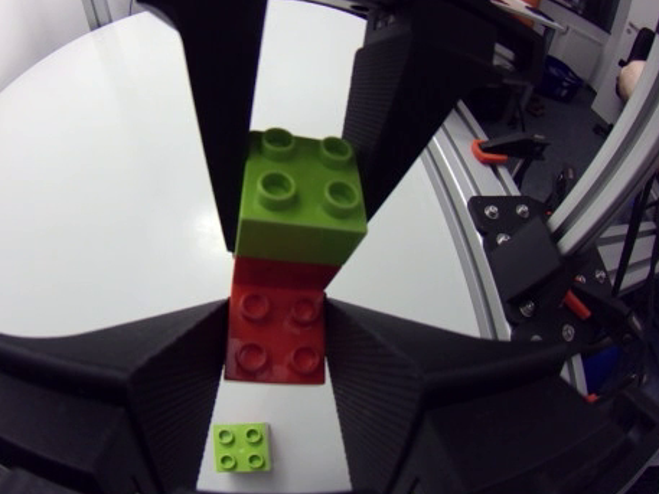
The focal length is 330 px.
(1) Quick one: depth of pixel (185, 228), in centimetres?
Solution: Estimated at 27.6 centimetres.
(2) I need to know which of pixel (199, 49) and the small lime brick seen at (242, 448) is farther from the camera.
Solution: The small lime brick seen at (242, 448) is deeper.
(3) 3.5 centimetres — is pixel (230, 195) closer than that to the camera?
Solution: Nope.
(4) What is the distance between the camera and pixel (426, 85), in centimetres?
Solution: 7.4 centimetres, roughly.
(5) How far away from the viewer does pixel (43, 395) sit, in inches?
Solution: Roughly 1.2 inches from the viewpoint.
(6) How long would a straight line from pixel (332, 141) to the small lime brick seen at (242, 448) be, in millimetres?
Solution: ~170 millimetres
